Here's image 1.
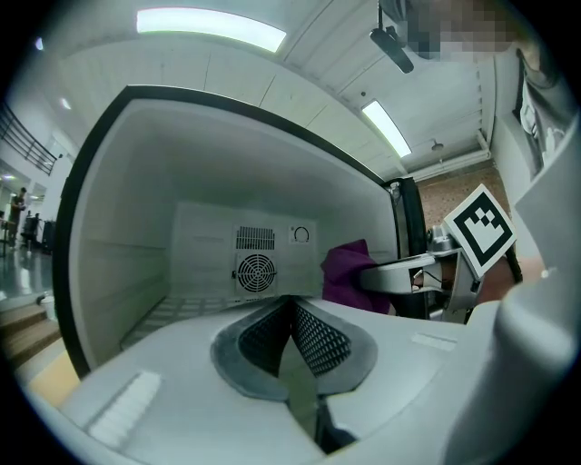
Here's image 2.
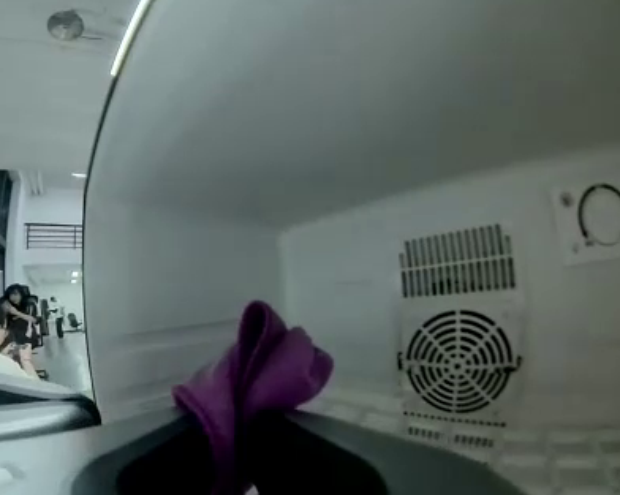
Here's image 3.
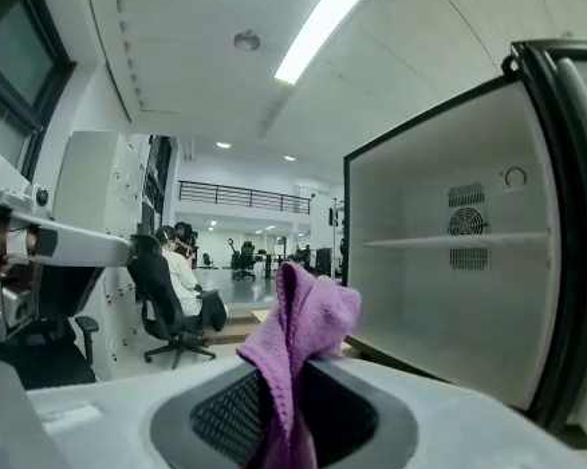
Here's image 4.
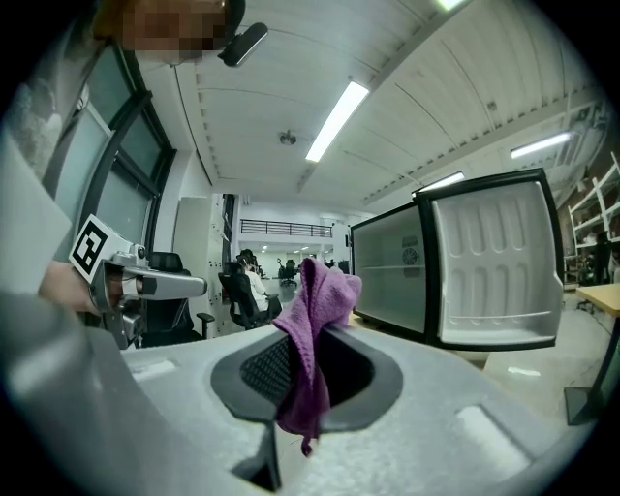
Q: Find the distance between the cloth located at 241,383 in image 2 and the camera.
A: 8.6 cm
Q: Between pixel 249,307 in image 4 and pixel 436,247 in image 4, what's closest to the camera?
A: pixel 436,247 in image 4
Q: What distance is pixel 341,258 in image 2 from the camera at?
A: 23.8 cm
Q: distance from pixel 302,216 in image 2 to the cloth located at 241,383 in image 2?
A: 17.9 cm
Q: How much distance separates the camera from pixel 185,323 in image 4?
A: 92.0 cm
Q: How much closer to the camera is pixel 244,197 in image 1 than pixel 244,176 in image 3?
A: 394.5 cm
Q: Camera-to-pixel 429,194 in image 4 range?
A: 32.3 cm
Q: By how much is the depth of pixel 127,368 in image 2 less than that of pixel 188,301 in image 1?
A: 7.7 cm
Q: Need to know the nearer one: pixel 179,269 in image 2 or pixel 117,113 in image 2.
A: pixel 117,113 in image 2
